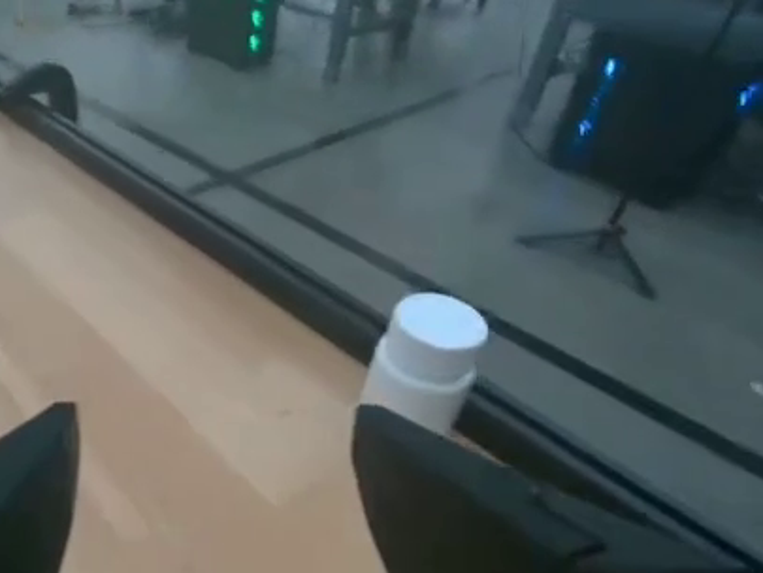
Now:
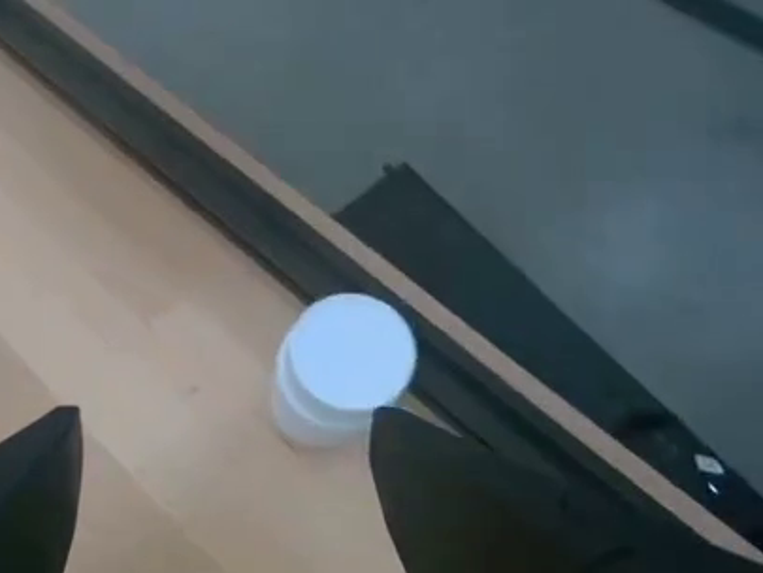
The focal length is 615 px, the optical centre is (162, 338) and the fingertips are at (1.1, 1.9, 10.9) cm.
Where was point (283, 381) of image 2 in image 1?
[385, 359]
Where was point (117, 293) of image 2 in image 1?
[225, 349]
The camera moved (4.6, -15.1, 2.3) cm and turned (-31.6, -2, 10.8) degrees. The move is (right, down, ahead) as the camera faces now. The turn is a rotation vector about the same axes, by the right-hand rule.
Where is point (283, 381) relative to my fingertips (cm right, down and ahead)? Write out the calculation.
Match in image 1: (385, 359)
Lens distortion: small
With the camera's turn undone = (385, 359) rotated by (31.6, 2, -10.8) degrees = (415, -70)
Disparity in y = -70 - 381 = -451 px
Pixels from centre = -70 - 338 = -408 px
Depth = (focal length * move down - pixels from centre * move ahead) / disparity = (615 * (-15.1) - (-408) * 2.3) / (-451) = (-9286.5 - (-938.4)) / (-451) = -8348.1 / (-451) = 18.5 cm
Right of the camera = (x - centre x) * depth / focal length = (283 - 162) * 18.5 / 615 = 3.6 cm
Down from the camera = (y - centre y) * depth / focal length = (381 - 338) * 18.5 / 615 = 1.3 cm
Offset = (right, down, depth) - fingertips = (3.6, 1.3, 18.5) - (1.1, 1.9, 10.9) = (2.5, -0.6, 7.6) cm
Would closing now pinch that exact spot? no
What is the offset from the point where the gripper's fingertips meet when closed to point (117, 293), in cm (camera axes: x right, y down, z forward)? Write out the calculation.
Match in image 1: (225, 349)
Lens distortion: small
With the camera's turn undone = (225, 349) rotated by (31.6, 2, -10.8) degrees = (224, -42)
Disparity in y = -42 - 293 = -335 px
Pixels from centre = -42 - 338 = -380 px
Depth = (focal length * move down - pixels from centre * move ahead) / disparity = (615 * (-15.1) - (-380) * 2.3) / (-335) = (-9286.5 - (-874)) / (-335) = -8412.5 / (-335) = 25.1 cm
Right of the camera = (x - centre x) * depth / focal length = (117 - 162) * 25.1 / 615 = -1.8 cm
Down from the camera = (y - centre y) * depth / focal length = (293 - 338) * 25.1 / 615 = -1.8 cm
Offset = (right, down, depth) - fingertips = (-1.8, -1.8, 25.1) - (1.1, 1.9, 10.9) = (-2.9, -3.7, 14.2) cm
Would closing now pinch that exact spot? no
